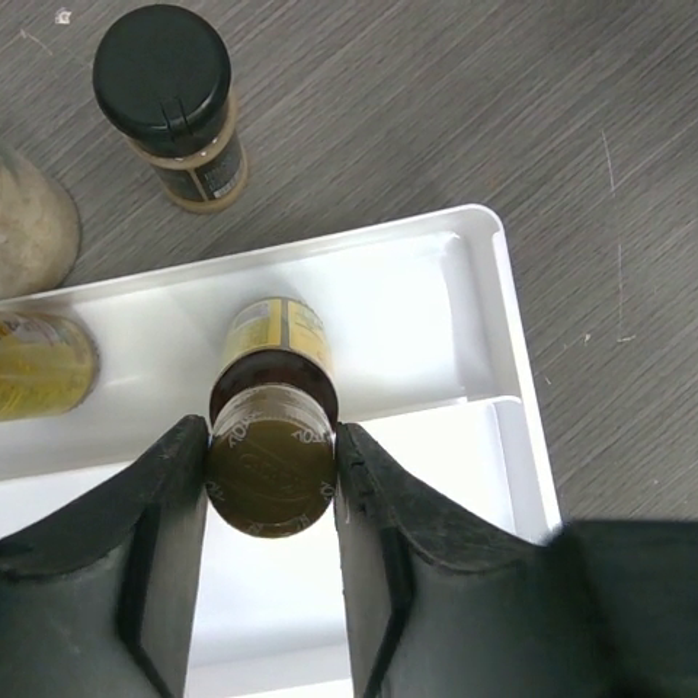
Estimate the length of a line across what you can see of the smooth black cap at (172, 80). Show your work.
True size ≈ 4.0 cm
Endpoints: (93, 80), (230, 80)
Size in pixels = 230 − 93 = 137 px
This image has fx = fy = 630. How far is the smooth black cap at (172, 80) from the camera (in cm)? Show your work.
Distance = focal length × true size ÷ size in pixels = 630 × 4.0 ÷ 137 = 18.4 cm
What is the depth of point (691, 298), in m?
0.28
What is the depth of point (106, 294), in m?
0.27
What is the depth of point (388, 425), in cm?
28.2
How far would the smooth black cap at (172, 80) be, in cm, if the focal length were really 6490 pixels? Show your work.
Distance = focal length × true size ÷ size in pixels = 6490 × 4.0 ÷ 137 = 189.5 cm
